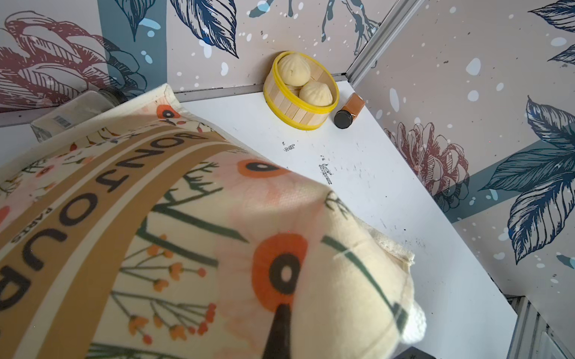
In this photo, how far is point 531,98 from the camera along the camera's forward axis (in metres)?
0.518

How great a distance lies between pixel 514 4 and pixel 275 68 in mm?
500

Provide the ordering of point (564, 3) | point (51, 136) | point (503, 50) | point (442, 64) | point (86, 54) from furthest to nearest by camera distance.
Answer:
point (442, 64), point (503, 50), point (564, 3), point (86, 54), point (51, 136)

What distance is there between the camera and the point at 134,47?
0.380m

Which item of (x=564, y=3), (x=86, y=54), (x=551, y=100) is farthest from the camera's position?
(x=551, y=100)

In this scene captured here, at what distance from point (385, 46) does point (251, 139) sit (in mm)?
506

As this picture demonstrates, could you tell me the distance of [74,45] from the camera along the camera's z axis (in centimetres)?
33.6

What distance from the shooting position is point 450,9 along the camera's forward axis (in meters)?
0.578

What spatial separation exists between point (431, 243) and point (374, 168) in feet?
0.668

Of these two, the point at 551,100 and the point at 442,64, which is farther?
the point at 442,64

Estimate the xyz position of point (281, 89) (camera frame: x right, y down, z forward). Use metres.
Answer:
(-0.012, -0.172, 0.505)

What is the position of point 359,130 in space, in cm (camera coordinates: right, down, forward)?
(18.9, -12.3, 66.1)

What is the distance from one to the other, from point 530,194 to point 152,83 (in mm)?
826

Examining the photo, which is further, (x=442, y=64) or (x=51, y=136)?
(x=442, y=64)

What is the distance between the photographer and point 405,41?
2.207ft

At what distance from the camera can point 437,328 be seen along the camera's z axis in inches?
18.75

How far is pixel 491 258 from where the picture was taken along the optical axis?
0.677m

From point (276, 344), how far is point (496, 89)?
71.1cm

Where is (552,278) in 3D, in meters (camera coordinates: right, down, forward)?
(0.623, 0.218, 0.590)

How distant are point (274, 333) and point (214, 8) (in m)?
0.451

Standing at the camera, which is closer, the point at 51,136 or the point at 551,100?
the point at 51,136

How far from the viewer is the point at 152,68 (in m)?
0.423

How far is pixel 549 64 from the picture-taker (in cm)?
48.5
